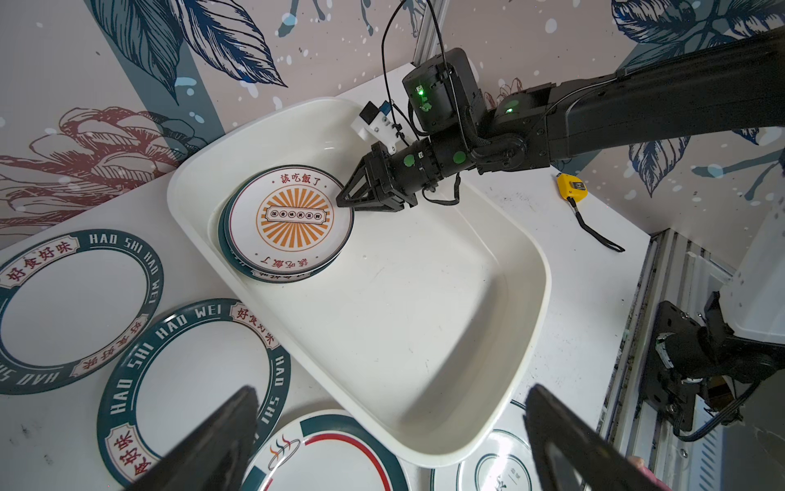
Are my fingertips within 600 mm of the green-rimmed plate seen at (190,391)? Return a boolean.
Answer:
True
